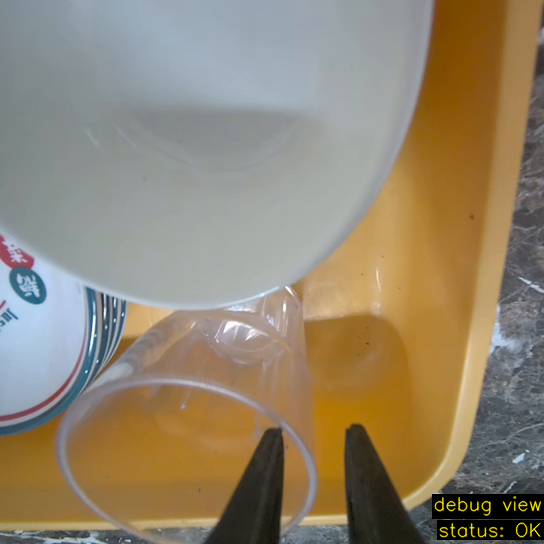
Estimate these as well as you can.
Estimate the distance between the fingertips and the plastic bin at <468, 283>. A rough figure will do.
about 7 centimetres
